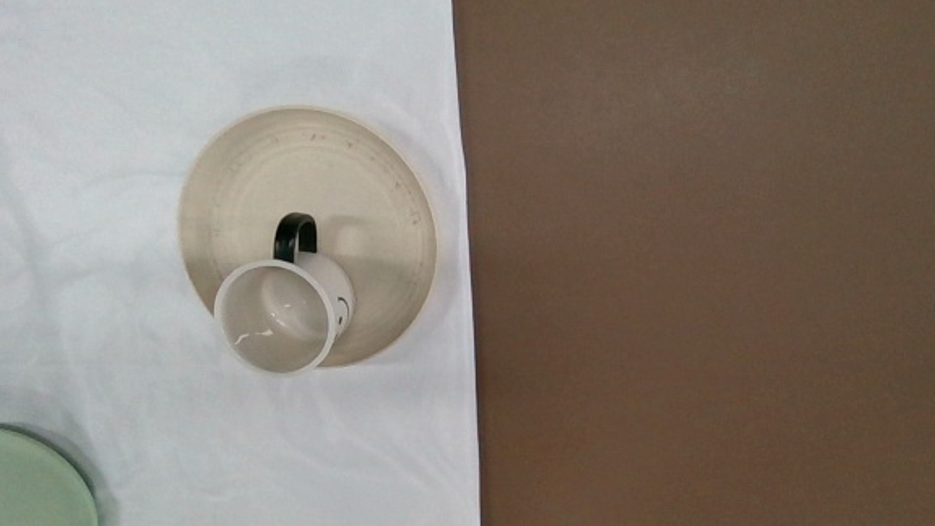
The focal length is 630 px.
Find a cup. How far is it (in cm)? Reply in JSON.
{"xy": [283, 307], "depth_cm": 57.5}
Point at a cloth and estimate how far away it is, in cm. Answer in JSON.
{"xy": [229, 469], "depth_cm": 62.9}
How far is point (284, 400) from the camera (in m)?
0.607
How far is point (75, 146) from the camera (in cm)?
54.3
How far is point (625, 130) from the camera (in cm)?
53.8
